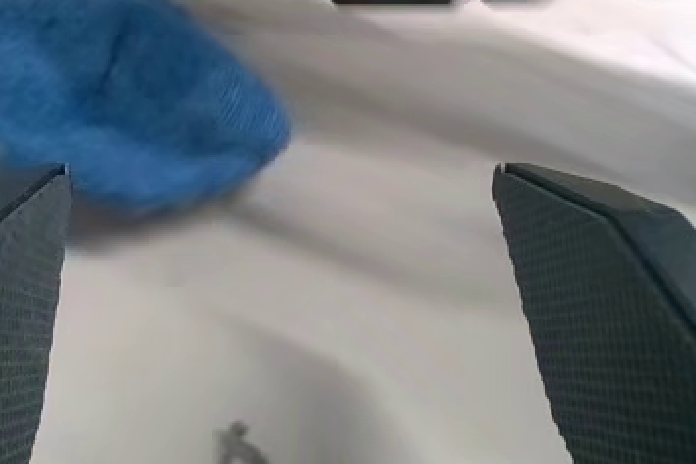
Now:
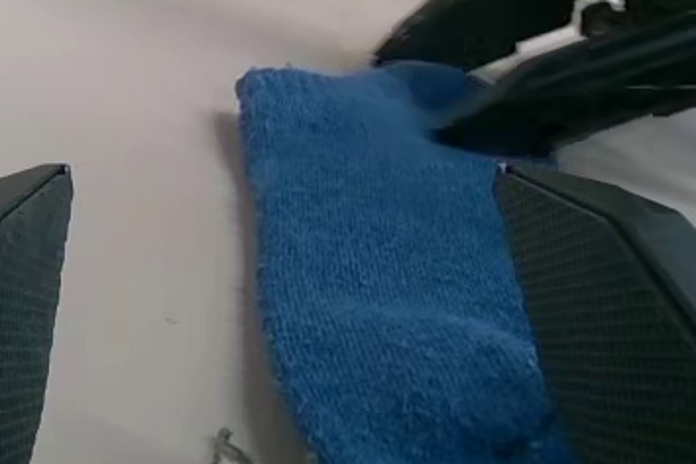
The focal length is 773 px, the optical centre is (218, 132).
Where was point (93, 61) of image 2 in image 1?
out of view
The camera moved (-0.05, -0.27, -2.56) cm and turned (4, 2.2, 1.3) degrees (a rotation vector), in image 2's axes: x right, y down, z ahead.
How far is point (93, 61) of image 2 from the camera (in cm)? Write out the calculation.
Match in image 1: out of view, so can't triangulate
Estimated depth ≈ 22.0 cm
